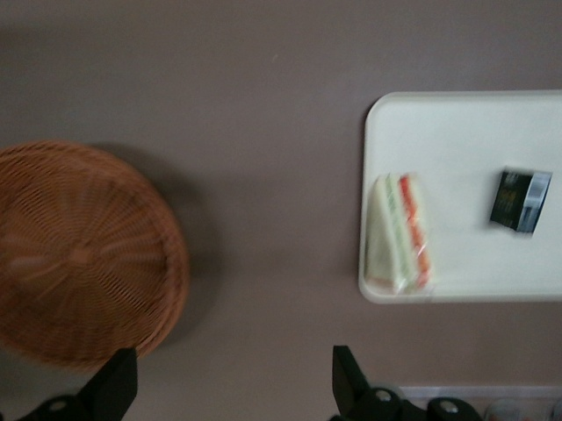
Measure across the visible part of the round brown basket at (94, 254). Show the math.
True size ≈ 27.5 cm
Edge pixels: (93, 148), (93, 369)
Apparent size = 369 - 148 = 221 px
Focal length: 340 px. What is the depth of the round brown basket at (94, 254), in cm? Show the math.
Distance = focal length * true size / apparent size = 340 * 27.5 / 221 = 42.3 cm
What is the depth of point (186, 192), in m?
0.43
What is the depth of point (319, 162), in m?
0.43
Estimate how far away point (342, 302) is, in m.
0.46
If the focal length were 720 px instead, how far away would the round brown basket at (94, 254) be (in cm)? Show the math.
Distance = focal length * true size / apparent size = 720 * 27.5 / 221 = 89.6 cm
